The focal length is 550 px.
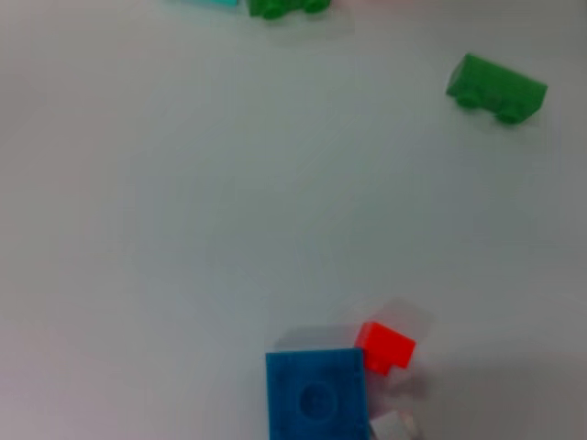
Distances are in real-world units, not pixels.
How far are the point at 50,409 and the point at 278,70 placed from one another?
0.140 m

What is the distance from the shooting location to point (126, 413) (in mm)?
181

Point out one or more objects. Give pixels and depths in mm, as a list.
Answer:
- green block (495, 89): 202 mm

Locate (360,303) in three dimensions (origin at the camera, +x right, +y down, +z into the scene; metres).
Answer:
(0.022, 0.029, 0.195)

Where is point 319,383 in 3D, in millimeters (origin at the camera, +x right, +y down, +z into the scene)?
(7, 52, 181)

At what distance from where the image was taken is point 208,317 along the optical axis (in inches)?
7.43

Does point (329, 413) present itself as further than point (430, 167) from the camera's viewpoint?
No

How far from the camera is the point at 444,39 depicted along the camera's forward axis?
0.217 meters

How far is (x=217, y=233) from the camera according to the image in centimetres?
19.4

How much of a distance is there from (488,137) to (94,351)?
0.523 ft

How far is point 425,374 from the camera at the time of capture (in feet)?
0.629

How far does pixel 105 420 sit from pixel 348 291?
0.295ft

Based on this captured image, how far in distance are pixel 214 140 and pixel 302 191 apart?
1.44 inches

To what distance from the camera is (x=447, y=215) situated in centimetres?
20.4

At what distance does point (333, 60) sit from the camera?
21.1 cm

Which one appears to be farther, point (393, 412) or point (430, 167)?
point (430, 167)

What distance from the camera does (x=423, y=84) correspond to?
213 mm
